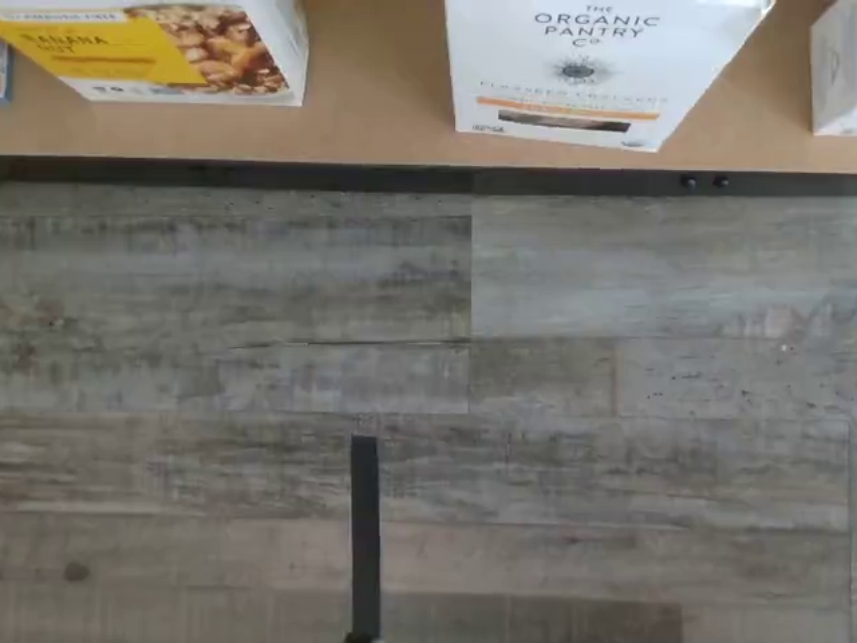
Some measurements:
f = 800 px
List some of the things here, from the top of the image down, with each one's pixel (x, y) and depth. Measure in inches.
1. white box: [206, 51]; 15.7 in
2. white box: [6, 54]; 18.9 in
3. white box: [627, 74]; 14.3 in

